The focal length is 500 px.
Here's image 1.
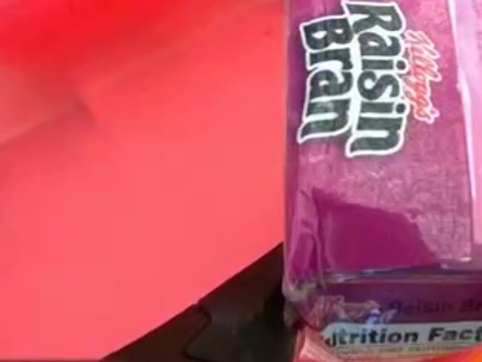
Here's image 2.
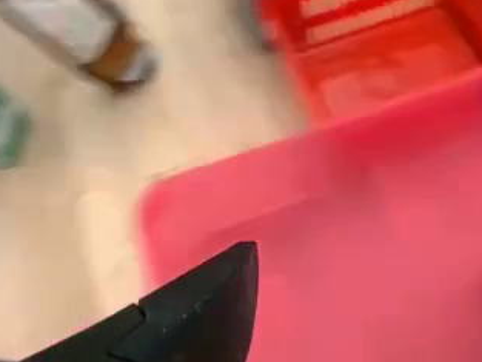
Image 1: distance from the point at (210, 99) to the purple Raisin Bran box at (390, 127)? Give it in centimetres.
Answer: 16.6
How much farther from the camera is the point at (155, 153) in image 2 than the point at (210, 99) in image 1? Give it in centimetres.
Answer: 12.6
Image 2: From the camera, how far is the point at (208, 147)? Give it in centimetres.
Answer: 35.7
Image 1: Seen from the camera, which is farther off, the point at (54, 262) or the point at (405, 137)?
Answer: point at (54, 262)
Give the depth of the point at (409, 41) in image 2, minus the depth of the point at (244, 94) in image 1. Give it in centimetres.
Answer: 12.4
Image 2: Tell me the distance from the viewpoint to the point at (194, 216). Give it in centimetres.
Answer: 29.3
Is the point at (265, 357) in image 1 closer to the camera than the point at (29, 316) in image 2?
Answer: yes
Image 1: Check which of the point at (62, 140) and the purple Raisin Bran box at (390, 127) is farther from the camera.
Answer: point at (62, 140)
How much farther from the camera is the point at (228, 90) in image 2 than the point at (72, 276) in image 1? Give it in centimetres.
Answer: 14.6
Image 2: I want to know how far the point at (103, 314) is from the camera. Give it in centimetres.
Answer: 32.1
